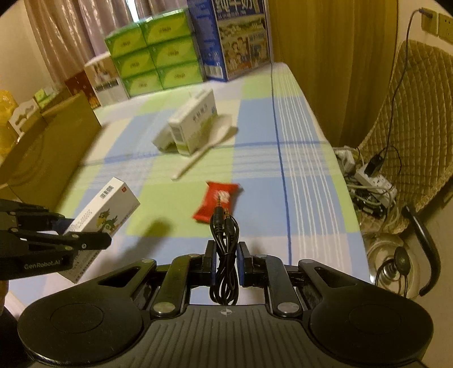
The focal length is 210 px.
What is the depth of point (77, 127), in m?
0.42
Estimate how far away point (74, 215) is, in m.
0.33
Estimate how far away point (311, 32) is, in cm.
50.4
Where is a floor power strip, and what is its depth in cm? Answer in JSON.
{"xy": [386, 197], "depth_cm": 51.4}
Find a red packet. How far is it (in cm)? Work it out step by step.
Location: (216, 189)
Edge pixels: (209, 222), (222, 183)
Size in the image = sqrt((222 - 209)^2 + (222 - 183)^2) = 41 px
True size: about 5.6 cm
Depth = focal length * true size / size in the image = 210 * 5.6 / 41 = 28.7 cm
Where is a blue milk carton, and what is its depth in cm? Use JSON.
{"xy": [230, 28], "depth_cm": 44.5}
